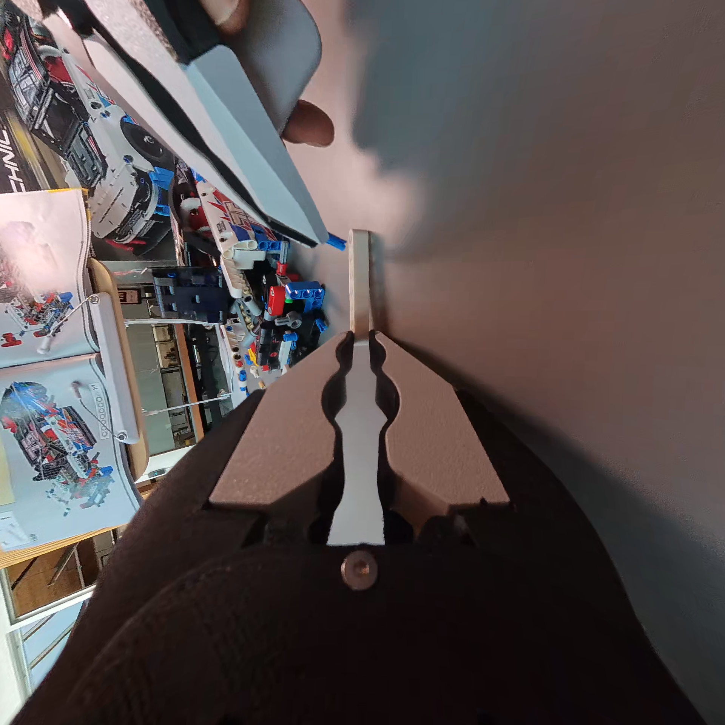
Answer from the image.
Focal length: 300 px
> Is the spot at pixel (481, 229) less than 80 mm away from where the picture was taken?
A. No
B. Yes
A
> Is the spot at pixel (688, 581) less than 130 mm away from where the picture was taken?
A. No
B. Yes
B
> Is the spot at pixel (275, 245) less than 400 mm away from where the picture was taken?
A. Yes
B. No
A
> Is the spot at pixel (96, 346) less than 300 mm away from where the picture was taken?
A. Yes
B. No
B
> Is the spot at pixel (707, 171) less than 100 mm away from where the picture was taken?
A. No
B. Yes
B
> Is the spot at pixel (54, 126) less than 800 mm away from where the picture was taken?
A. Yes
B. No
A
